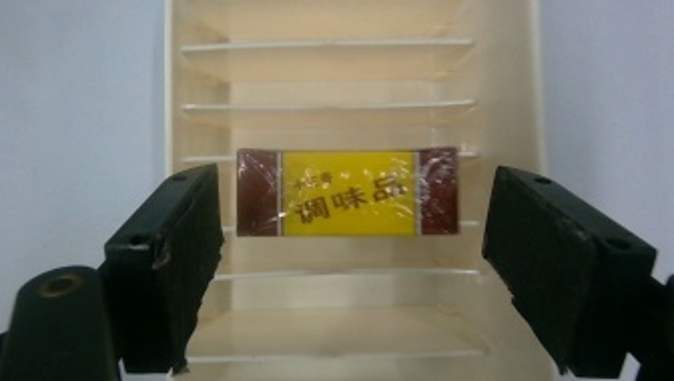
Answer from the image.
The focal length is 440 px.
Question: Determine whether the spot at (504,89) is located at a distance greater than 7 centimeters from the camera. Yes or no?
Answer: Yes

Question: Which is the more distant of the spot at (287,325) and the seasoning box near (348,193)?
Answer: The spot at (287,325) is further.

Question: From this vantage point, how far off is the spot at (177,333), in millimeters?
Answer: It's 73 millimeters away.

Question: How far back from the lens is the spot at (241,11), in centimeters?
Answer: The spot at (241,11) sits about 19.2 centimeters away.

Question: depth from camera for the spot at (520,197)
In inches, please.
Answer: 3.4 inches from the camera.

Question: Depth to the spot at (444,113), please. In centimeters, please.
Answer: Around 19.3 centimeters.

